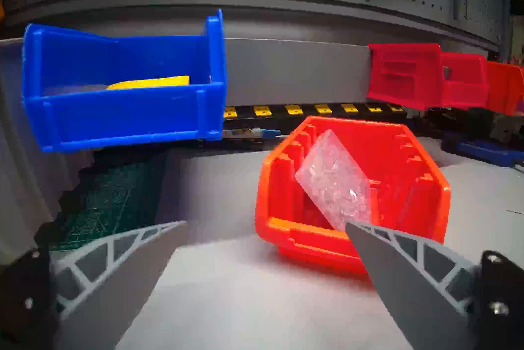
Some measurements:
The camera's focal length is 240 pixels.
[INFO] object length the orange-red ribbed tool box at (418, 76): 15 cm
